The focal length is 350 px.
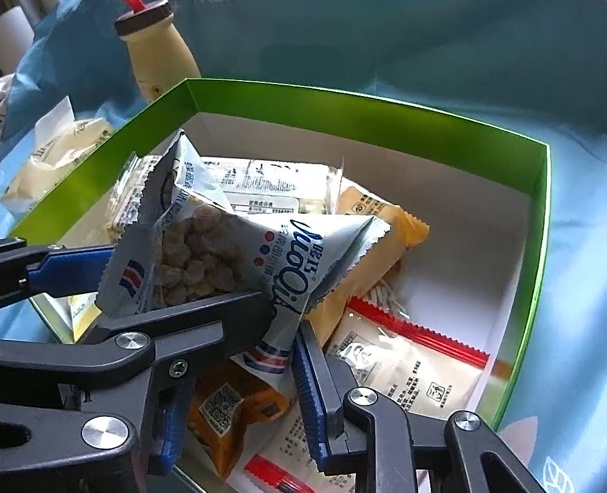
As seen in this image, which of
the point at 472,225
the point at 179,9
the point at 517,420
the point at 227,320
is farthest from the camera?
the point at 179,9

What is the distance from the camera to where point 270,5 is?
1.087 feet

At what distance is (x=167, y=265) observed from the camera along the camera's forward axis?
104 mm

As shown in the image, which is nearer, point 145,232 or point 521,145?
point 145,232

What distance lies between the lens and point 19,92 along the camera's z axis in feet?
1.51

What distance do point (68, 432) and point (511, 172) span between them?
209mm

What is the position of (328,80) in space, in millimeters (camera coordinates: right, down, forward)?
(31, -171, 340)

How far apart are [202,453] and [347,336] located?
81mm

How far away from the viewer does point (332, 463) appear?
6.7cm

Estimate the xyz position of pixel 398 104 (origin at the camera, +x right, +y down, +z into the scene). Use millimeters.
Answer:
(55, -78, 182)

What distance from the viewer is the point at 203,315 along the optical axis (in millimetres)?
83

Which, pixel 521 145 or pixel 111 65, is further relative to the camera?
pixel 111 65

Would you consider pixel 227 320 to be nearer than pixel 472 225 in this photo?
Yes

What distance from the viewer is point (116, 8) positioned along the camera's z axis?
0.38 metres

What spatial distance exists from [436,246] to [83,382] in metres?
0.20

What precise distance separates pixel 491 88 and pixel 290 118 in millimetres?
212

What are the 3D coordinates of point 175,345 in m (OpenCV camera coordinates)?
(-0.028, 0.022, 0.072)

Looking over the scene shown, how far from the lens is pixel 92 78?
449 millimetres

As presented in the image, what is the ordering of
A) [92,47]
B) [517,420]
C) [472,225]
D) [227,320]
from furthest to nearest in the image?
[92,47], [472,225], [517,420], [227,320]

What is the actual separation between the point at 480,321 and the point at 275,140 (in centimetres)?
18.8

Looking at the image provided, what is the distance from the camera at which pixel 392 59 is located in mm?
317

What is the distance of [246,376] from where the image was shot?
11.8cm

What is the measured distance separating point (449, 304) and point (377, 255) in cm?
5.4
